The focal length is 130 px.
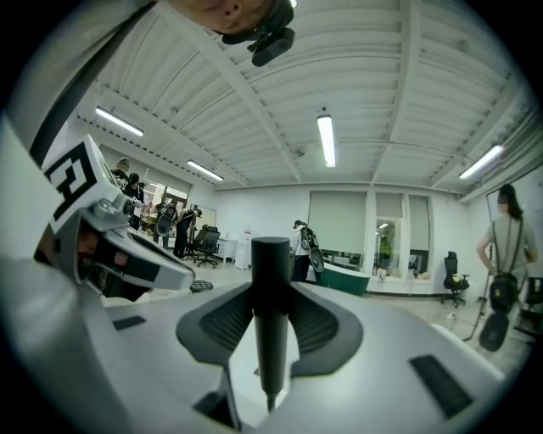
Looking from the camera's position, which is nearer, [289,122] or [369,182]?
[289,122]

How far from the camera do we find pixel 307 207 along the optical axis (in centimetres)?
350.8

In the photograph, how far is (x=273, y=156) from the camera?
280.6 centimetres

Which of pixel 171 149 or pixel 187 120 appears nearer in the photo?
pixel 187 120

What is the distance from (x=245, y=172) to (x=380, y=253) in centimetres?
433.1

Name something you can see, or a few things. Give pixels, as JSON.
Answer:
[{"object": "black handle", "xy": [272, 288]}]

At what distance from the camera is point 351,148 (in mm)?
2059

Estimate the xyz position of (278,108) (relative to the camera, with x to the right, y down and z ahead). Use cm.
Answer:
(9.6, -166.3, 154.1)

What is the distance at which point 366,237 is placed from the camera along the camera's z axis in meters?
2.70

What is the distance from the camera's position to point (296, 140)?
2.18 meters

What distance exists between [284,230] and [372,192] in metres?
2.59

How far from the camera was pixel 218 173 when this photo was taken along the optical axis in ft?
12.76

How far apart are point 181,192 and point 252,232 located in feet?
9.80

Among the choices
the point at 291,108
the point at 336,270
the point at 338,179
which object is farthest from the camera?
the point at 338,179

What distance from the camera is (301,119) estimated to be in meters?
1.70

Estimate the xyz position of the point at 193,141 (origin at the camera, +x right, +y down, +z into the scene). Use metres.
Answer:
(-1.813, -1.791, 2.390)

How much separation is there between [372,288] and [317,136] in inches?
137.25

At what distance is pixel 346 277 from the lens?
213.2 cm
